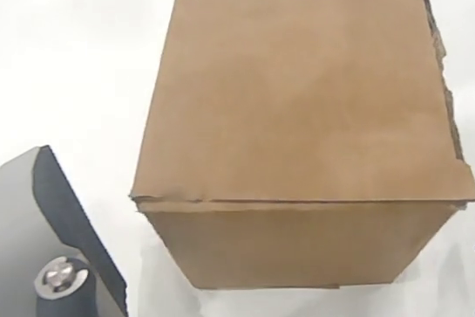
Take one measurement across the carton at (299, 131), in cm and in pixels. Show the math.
Physical size ≈ 7.8 cm
Edges: (144, 130), (457, 134)
Size in pixels = sqrt((457 - 144)^2 + (134 - 130)^2) = 313 px
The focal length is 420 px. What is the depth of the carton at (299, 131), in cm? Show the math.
Distance = focal length * physical size / size in pixels = 420 * 7.8 / 313 = 10.5 cm
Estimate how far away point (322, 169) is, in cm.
9.8
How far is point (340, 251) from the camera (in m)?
0.125
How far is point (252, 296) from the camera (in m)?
0.163
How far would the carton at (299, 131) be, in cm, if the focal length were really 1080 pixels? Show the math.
Distance = focal length * physical size / size in pixels = 1080 * 7.8 / 313 = 26.9 cm
